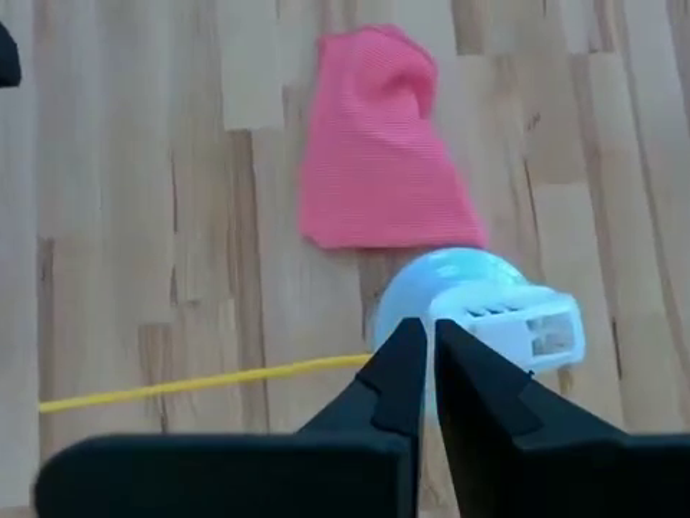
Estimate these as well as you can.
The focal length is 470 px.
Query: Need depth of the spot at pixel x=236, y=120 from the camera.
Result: 34.3 cm.
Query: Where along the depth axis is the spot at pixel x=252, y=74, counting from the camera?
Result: 34.8 cm.
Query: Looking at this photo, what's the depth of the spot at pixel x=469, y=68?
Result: 34.2 cm.
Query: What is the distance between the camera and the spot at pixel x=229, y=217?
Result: 33.3 cm.
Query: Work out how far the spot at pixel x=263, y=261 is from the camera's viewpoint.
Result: 32.8 cm.
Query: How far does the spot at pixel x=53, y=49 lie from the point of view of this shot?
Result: 35.4 cm.
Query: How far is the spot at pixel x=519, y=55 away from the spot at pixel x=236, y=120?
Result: 21.7 cm.
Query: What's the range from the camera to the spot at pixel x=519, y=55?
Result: 34.2 cm.
